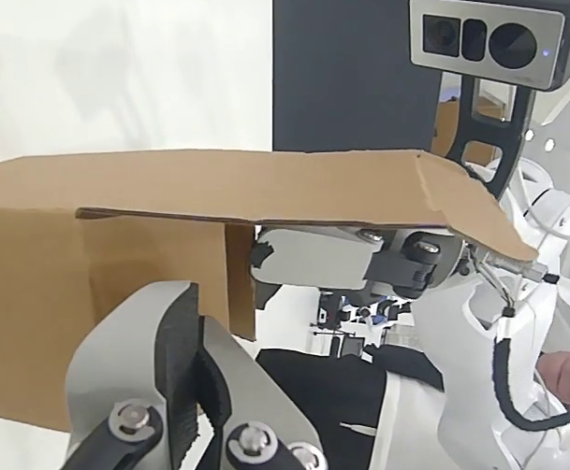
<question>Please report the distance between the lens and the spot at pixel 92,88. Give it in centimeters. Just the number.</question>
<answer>23.8</answer>
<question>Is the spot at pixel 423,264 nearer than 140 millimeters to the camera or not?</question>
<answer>no</answer>
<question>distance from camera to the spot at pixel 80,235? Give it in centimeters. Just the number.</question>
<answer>10.6</answer>
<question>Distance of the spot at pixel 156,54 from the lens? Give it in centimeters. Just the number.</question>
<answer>30.3</answer>
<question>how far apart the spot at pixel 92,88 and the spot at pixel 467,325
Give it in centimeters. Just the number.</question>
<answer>29.8</answer>
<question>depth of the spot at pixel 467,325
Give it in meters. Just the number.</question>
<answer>0.351</answer>
